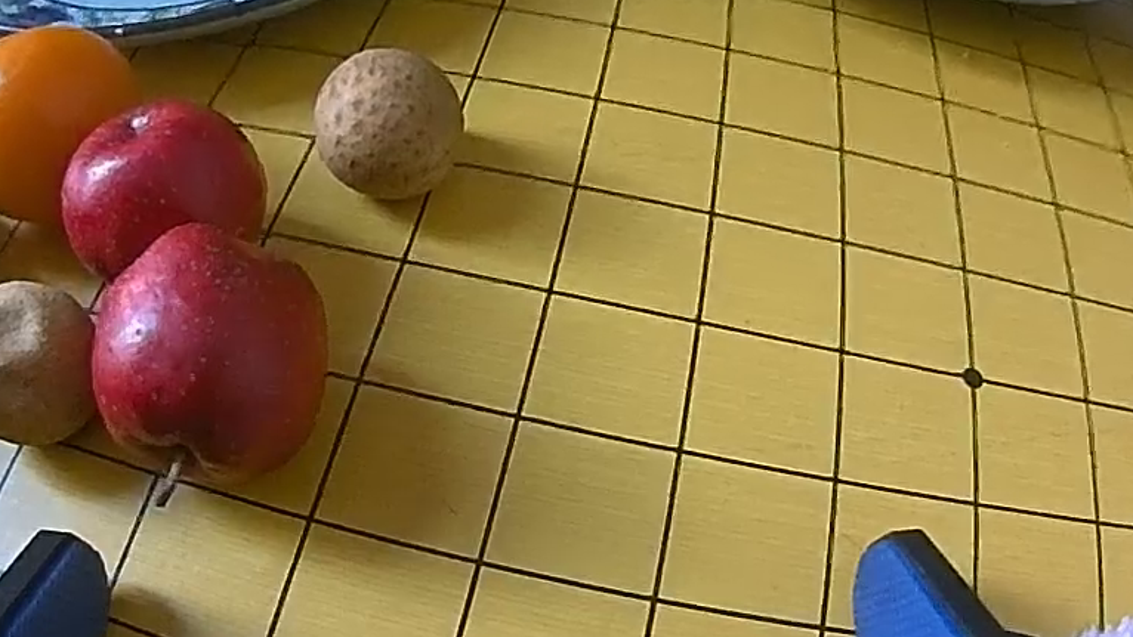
Edge to edge, the small tan fruit @ [389, 123] spans 23 millimetres.
Of the red apple @ [207, 356] and the small tan fruit @ [389, 123], the camera is closer to the red apple.
Between the red apple @ [207, 356] and the small tan fruit @ [389, 123], the distance is 51 millimetres.
The yellow grid board sits 147 millimetres from the camera.
